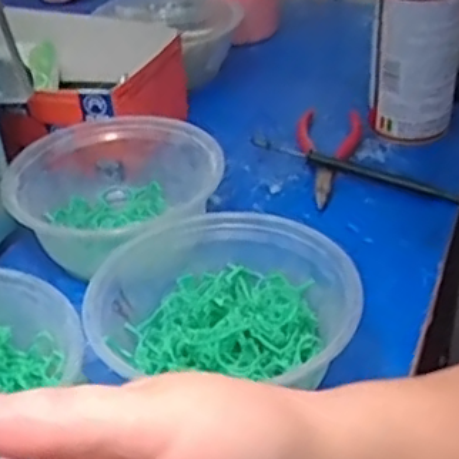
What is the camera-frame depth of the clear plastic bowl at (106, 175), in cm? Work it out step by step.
Edge pixels: (35, 235), (209, 133)
Real size across the view: about 13.3 cm
Apparent size = sqrt((209 - 35)^2 + (235 - 133)^2) = 202 px
Focal length: about 790 px
Depth = focal length * real size / apparent size = 790 * 13.3 / 202 = 52.0 cm
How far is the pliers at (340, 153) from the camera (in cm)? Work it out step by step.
Edge pixels: (355, 110), (320, 210)
Real size across the view: about 8.3 cm
Apparent size = sqrt((355 - 320)^2 + (210 - 110)^2) = 106 px
Depth = focal length * real size / apparent size = 790 * 8.3 / 106 = 61.9 cm
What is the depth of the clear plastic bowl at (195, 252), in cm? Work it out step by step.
Edge pixels: (85, 291), (363, 307)
Real size across the view: about 14.6 cm
Apparent size = sqrt((363 - 85)^2 + (307 - 291)^2) = 278 px
Depth = focal length * real size / apparent size = 790 * 14.6 / 278 = 41.5 cm
